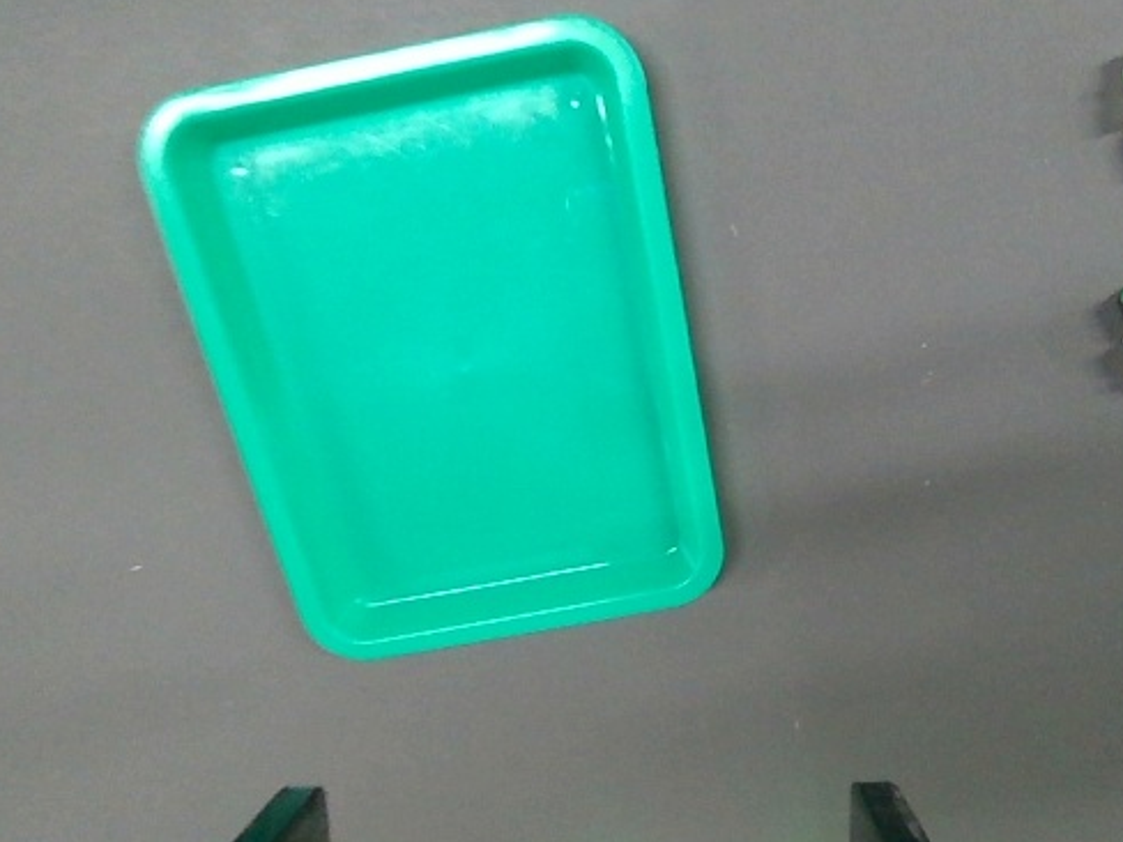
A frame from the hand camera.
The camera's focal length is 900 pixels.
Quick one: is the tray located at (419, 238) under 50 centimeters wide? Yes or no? Yes
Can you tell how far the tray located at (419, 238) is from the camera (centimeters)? Around 49.9 centimeters.
